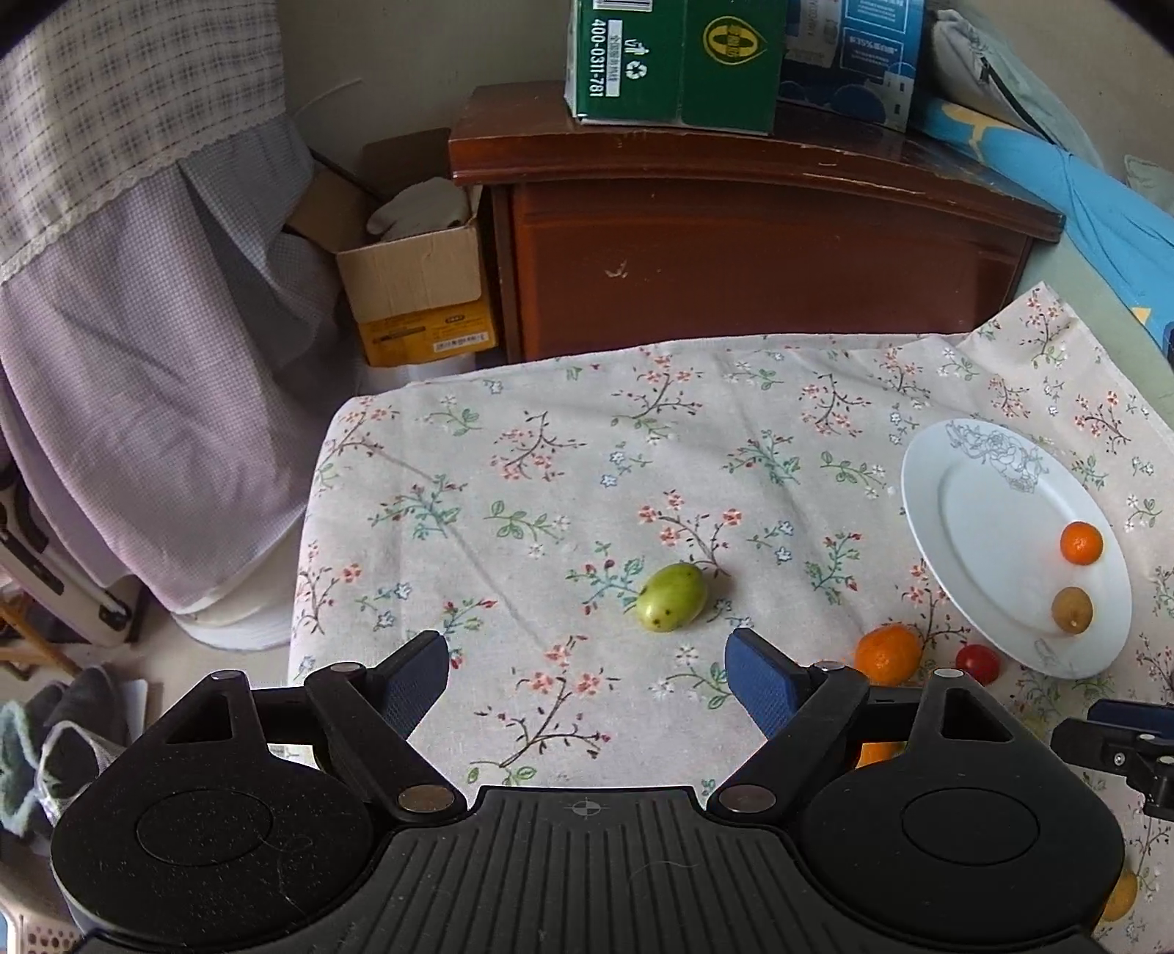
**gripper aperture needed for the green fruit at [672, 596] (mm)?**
Approx. 36 millimetres

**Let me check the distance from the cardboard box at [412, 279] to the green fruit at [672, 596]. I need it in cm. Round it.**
Approx. 35 centimetres

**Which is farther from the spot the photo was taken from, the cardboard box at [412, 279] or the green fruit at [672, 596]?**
The cardboard box

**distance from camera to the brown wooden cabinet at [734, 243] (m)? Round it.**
Approx. 0.32 metres

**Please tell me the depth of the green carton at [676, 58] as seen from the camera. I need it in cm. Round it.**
Approx. 21 centimetres

